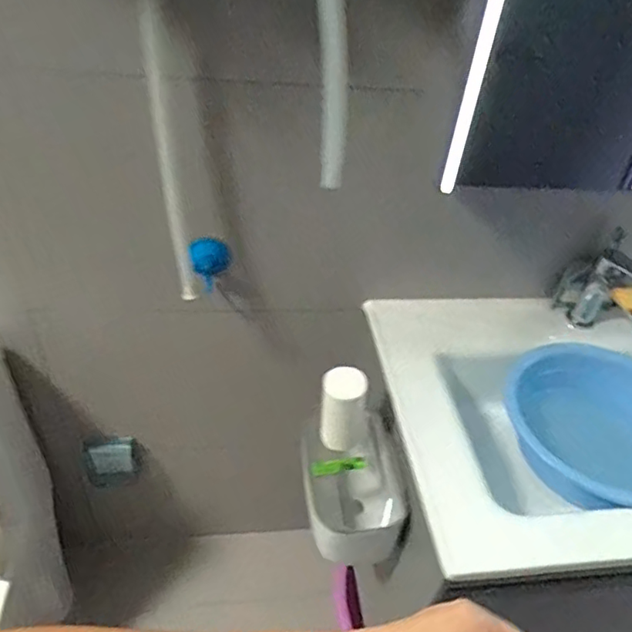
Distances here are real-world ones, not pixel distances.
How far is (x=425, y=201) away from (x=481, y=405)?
39.7cm

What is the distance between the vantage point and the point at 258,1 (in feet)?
2.08

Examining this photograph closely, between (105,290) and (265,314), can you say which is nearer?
(105,290)

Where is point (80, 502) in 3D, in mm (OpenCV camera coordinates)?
(-562, 444, 1359)

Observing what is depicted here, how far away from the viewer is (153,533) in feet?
4.82

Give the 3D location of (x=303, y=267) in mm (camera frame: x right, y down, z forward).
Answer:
(-24, -94, 1094)

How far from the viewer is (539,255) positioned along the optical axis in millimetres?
1210

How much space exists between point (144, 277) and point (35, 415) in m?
0.44

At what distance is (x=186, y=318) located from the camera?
1099 mm

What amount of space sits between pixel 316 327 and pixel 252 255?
259 millimetres

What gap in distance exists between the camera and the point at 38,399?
3.814ft

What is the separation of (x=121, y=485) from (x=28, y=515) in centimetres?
21.4

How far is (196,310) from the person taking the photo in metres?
1.08

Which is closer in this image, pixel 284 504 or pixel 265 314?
pixel 265 314

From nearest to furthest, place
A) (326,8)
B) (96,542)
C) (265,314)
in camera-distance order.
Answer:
(326,8)
(265,314)
(96,542)

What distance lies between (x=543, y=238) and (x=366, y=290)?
387 mm

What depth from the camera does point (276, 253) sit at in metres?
1.04

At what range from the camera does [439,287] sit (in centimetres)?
123.0

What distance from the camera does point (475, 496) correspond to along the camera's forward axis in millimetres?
844

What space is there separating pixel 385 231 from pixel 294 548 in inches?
36.35

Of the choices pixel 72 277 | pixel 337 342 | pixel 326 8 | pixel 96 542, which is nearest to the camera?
pixel 326 8

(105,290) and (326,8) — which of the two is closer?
(326,8)

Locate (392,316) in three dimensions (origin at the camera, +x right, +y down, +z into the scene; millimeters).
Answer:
(136, 1, 1007)
